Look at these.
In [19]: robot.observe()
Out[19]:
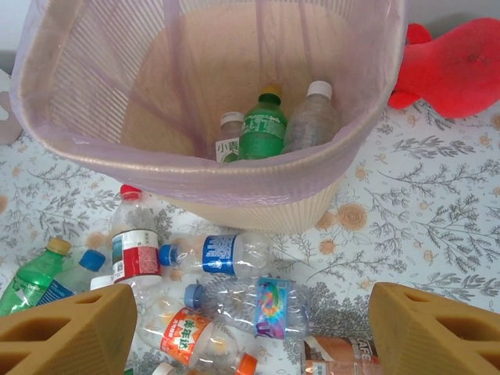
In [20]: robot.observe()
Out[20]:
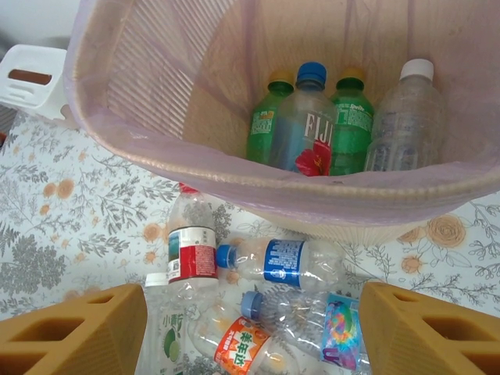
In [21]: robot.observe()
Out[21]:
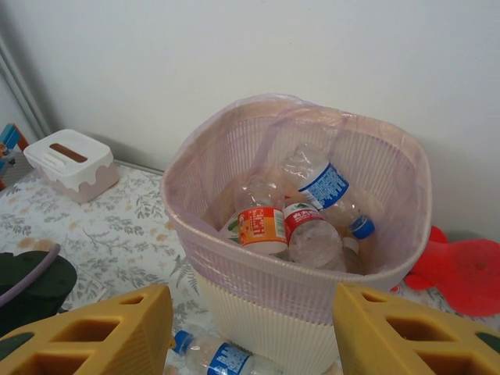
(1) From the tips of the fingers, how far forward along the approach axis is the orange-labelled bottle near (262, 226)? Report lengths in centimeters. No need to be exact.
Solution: 23 cm
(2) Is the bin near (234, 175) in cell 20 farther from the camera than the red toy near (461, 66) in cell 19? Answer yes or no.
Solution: no
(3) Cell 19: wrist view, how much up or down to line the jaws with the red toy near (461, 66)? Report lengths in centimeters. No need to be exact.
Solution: 4 cm up
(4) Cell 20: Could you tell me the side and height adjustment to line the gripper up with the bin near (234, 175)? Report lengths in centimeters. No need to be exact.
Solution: 1 cm left, 2 cm up
